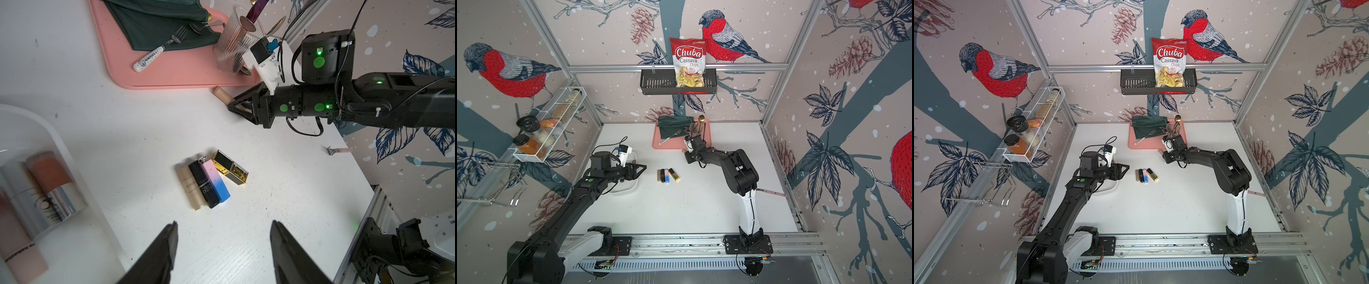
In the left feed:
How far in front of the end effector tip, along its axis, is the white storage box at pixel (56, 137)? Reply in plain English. 7.4 cm more.
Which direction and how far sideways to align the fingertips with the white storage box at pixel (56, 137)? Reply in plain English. About 16.1 cm to the left.
